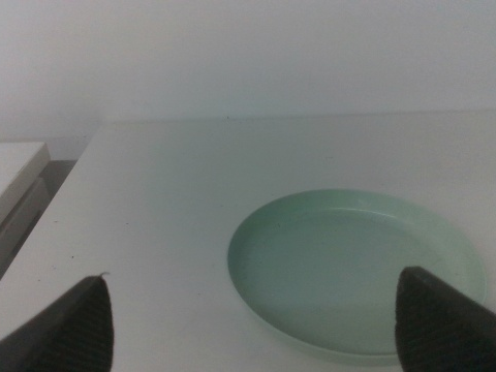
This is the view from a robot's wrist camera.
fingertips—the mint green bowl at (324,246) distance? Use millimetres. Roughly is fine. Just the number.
286
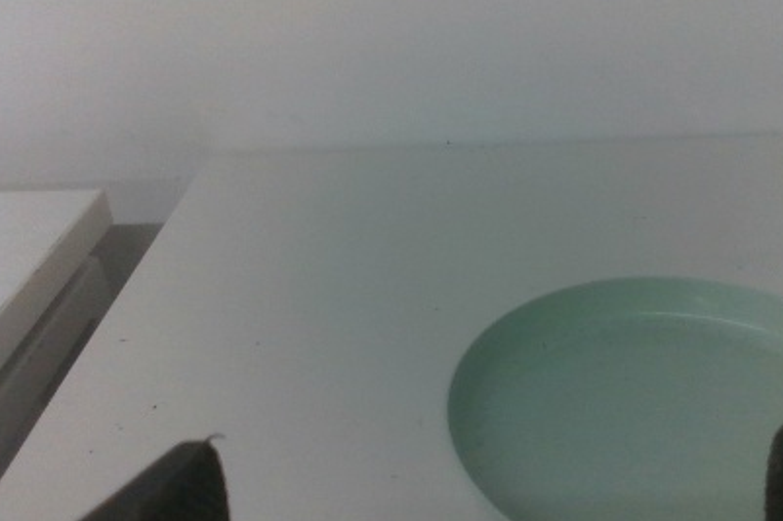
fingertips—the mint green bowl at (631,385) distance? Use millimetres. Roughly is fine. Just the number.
286
